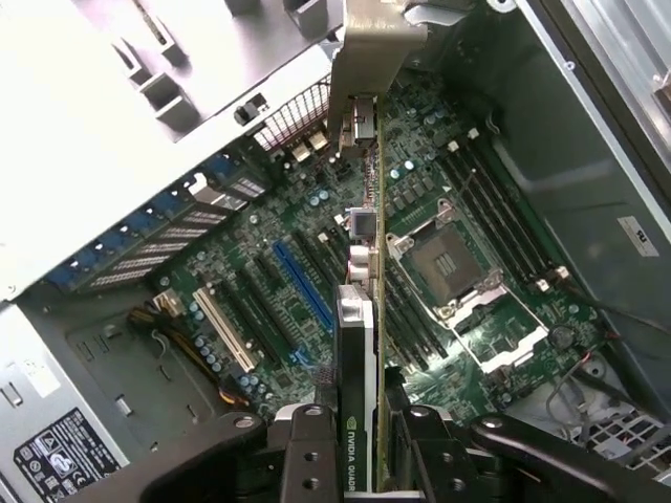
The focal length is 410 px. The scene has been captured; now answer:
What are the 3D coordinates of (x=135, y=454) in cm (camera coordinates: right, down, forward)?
(-12.1, 12.0, 24.8)

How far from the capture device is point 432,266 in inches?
14.67

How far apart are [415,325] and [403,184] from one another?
0.13 m

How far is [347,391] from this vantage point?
0.13 m

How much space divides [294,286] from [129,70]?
241mm

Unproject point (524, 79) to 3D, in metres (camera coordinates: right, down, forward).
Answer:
(0.124, -0.116, 0.267)

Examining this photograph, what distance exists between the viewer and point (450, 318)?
0.37 m

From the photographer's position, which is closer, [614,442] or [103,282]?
[103,282]

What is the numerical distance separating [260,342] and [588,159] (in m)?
0.29

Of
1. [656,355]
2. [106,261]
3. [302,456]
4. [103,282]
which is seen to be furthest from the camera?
[656,355]

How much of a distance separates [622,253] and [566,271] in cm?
6.6

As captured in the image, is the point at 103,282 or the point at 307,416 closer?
the point at 307,416

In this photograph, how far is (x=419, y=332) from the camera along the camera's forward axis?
14.78 inches

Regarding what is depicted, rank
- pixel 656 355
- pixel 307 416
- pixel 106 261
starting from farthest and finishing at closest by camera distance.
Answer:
pixel 656 355 > pixel 106 261 > pixel 307 416

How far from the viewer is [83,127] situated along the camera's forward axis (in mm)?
390

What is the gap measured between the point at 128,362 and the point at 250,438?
0.24 metres

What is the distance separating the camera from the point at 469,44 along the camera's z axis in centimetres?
28.8

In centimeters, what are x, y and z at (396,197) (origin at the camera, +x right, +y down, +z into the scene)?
(5.6, -5.3, 36.9)

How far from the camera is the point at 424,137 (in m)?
0.37

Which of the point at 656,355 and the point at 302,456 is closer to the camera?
the point at 302,456

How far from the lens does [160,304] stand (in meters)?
0.35

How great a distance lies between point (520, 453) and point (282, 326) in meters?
0.30

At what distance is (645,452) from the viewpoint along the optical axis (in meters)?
0.33
